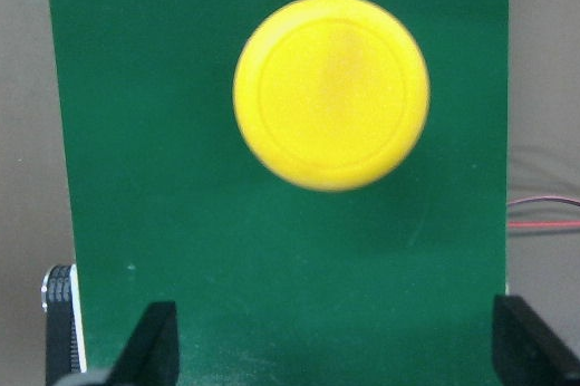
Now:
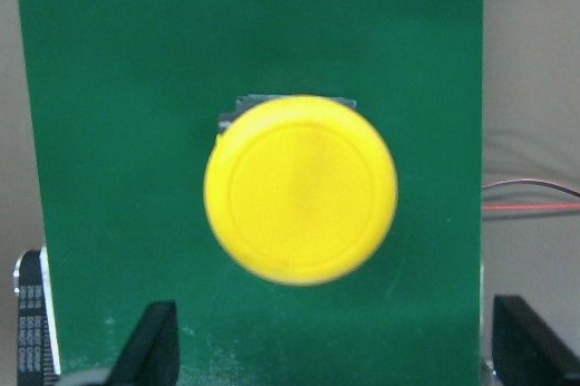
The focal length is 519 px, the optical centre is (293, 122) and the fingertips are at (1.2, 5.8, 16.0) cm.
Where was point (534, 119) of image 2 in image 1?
[557, 136]
